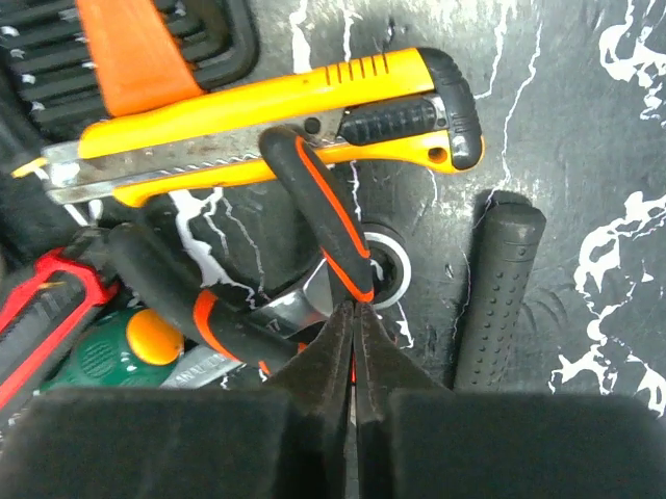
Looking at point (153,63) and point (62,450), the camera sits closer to point (62,450).
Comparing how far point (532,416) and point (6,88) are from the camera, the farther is point (6,88).
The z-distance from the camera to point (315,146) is 0.142m.
